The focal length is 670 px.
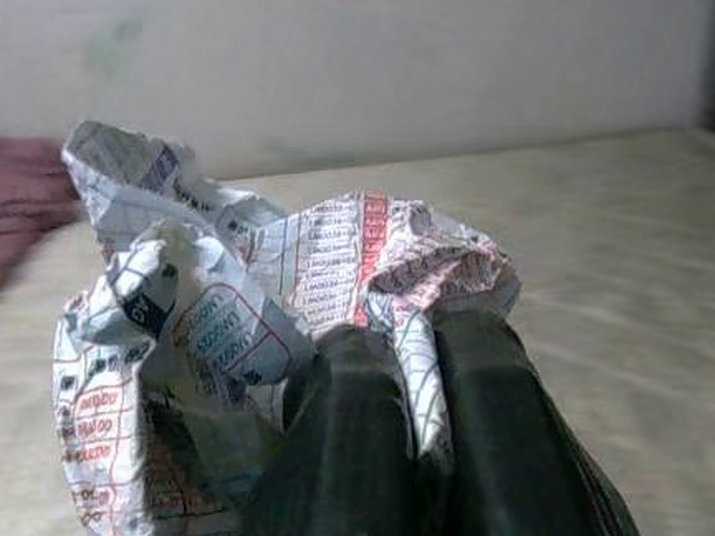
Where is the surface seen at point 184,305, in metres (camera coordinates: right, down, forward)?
(-0.021, 0.005, 0.082)

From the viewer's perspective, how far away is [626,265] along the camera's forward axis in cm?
88.3

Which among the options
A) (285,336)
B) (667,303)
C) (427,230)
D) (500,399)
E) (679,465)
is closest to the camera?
(500,399)

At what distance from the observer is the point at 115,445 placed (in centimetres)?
7.7

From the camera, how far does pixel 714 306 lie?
79.5cm

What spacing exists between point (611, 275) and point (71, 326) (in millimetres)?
865

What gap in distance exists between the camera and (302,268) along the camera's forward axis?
11.0 centimetres

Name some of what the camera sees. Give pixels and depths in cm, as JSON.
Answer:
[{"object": "crumpled paper", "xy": [222, 339], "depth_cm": 8.3}]

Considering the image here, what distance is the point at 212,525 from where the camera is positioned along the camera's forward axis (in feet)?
0.264

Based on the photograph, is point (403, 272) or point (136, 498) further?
point (403, 272)

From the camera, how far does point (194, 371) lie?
0.271 ft

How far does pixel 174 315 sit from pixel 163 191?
0.038m

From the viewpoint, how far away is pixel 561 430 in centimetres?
6.3

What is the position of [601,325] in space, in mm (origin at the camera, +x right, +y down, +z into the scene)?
(285, 67, 787)

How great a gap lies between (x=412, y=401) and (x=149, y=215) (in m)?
0.059

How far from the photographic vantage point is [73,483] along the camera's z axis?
0.263 feet

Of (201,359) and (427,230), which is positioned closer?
(201,359)
